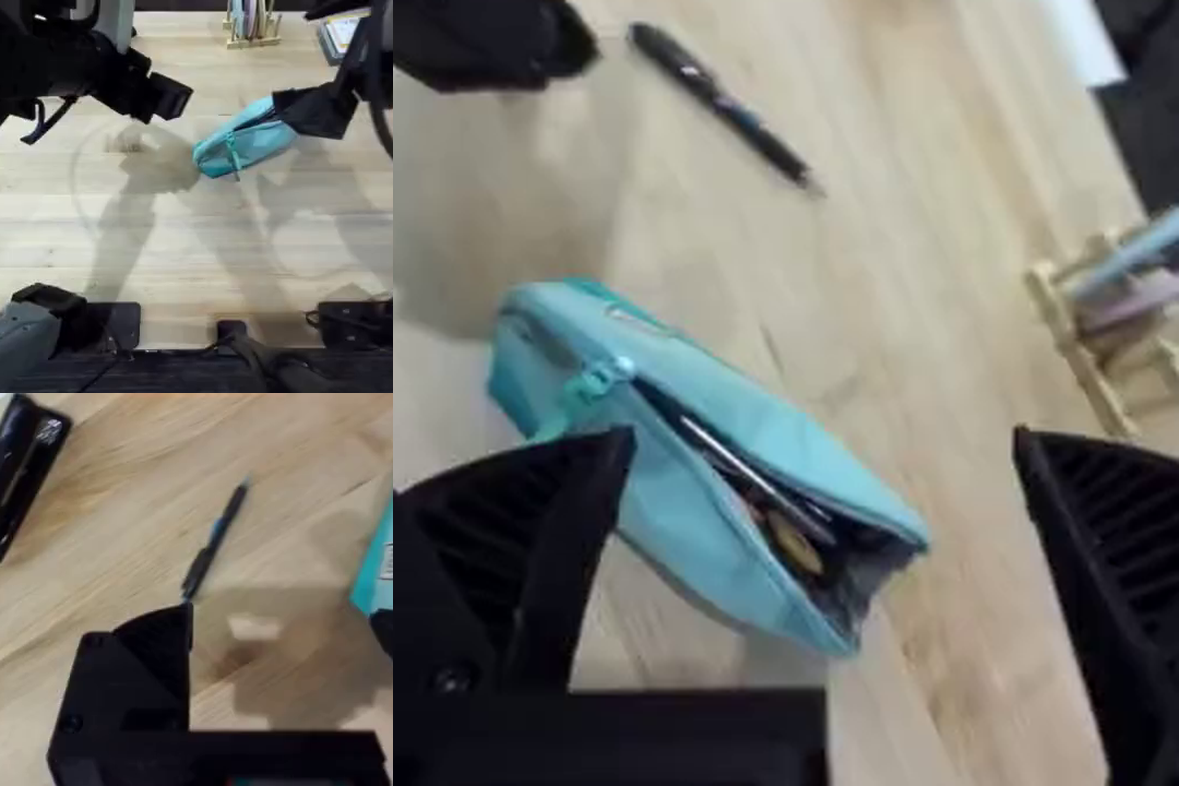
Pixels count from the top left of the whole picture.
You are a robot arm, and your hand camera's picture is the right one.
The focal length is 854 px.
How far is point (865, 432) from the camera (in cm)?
49.8
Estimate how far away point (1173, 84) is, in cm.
205.8
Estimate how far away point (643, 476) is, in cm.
37.6
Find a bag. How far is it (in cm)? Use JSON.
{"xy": [671, 435], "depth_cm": 36.4}
